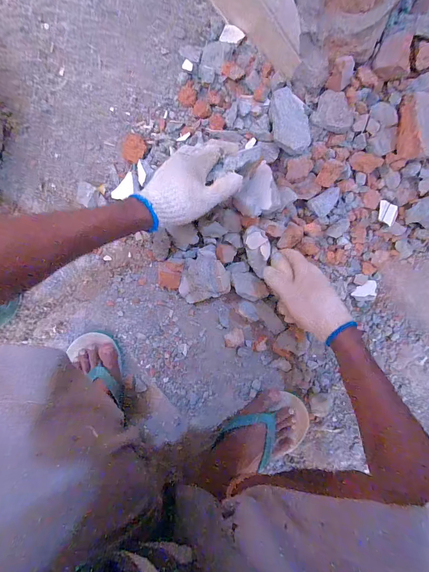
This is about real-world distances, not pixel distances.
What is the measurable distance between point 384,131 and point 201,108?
0.302 meters

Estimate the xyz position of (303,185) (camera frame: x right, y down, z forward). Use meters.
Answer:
(0.153, -0.173, 0.482)

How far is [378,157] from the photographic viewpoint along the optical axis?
0.455m

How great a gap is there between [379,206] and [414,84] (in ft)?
0.578

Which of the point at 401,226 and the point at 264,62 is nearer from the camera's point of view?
the point at 264,62

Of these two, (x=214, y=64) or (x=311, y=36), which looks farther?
(x=214, y=64)

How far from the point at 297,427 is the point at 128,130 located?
2.071ft

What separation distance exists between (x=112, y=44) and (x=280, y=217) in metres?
0.427

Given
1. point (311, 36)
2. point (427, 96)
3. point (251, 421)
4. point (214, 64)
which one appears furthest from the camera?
point (251, 421)

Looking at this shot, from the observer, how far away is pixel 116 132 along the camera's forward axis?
1.673ft

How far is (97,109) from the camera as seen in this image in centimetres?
50.7

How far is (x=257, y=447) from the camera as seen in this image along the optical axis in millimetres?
521

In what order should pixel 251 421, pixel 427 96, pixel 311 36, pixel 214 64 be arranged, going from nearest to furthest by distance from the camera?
pixel 311 36
pixel 427 96
pixel 214 64
pixel 251 421

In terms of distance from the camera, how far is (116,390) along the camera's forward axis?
0.515m

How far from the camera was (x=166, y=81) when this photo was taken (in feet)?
1.640

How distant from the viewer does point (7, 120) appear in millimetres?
495

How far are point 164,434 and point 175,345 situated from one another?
0.597 ft

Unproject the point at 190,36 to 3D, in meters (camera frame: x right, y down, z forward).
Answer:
(-0.042, -0.436, 0.489)

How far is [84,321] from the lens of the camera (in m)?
0.538

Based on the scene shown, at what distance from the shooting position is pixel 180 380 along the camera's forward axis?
0.556 meters

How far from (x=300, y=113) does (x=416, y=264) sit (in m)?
0.350

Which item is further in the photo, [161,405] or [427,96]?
[161,405]

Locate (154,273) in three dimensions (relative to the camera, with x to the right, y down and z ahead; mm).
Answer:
(-113, -25, 529)
